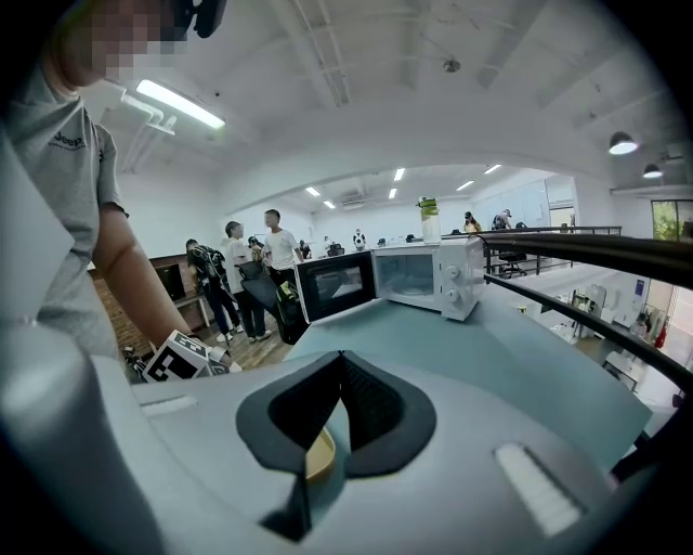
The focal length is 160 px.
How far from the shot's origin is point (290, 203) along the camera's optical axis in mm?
4708

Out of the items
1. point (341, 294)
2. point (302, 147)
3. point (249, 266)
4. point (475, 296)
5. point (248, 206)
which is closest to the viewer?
point (475, 296)

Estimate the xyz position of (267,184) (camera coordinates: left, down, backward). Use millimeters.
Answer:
(1344, -1566, -2527)

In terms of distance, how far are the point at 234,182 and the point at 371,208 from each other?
386.5cm

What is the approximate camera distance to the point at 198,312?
2.443 meters

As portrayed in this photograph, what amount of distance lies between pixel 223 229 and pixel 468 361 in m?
3.978

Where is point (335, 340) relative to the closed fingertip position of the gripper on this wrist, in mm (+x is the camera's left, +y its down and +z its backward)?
(24, 171, -418)

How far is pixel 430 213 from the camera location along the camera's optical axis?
546 mm

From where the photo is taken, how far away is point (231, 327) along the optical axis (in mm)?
2390

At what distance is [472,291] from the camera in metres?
0.478

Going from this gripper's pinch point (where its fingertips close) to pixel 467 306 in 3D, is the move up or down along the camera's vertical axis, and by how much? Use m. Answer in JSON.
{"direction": "down", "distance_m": 0.052}

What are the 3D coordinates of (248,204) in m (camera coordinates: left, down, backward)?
(1.795, -1.302, -2.682)

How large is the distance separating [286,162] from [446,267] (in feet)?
9.730

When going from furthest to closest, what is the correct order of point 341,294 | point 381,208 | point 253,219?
1. point 381,208
2. point 253,219
3. point 341,294

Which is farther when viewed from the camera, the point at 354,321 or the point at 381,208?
the point at 381,208

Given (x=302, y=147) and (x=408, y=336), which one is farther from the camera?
(x=302, y=147)

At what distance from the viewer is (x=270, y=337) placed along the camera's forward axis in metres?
2.158

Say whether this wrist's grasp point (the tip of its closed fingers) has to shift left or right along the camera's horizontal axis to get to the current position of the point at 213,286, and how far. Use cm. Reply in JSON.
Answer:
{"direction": "left", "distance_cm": 183.5}

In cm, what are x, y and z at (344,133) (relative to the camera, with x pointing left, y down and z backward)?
(-0.6, -219.2, -211.0)

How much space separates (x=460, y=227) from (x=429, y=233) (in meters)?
6.252

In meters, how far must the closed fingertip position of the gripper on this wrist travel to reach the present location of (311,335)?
0.517

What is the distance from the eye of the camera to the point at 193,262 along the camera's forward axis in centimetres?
178.7

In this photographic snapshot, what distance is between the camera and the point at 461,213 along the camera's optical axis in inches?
198.03

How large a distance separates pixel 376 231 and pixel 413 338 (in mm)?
5043

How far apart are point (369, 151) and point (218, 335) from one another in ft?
12.531

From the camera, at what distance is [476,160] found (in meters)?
1.909

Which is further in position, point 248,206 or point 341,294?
point 248,206
